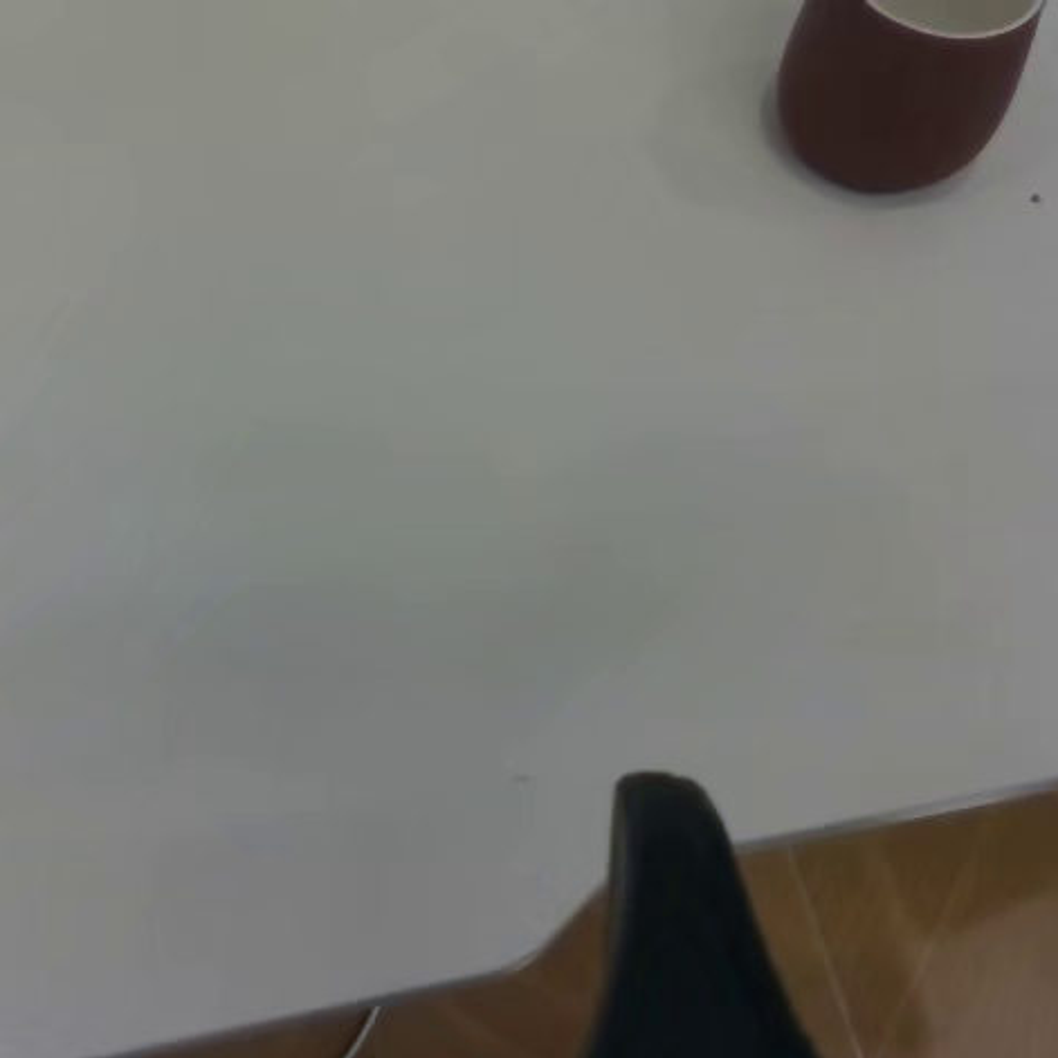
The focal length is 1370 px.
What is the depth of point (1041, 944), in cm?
131.5
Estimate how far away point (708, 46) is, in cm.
63.5
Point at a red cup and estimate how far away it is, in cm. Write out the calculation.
Position in the image: (908, 88)
Edge pixels: (778, 97), (1011, 97)
Span in the image = 1011 - 778 = 233 px
Physical span: about 9.4 cm
Depth = focal length * physical span / span in the image = 1370 * 9.4 / 233 = 55.3 cm
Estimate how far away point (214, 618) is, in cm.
51.3
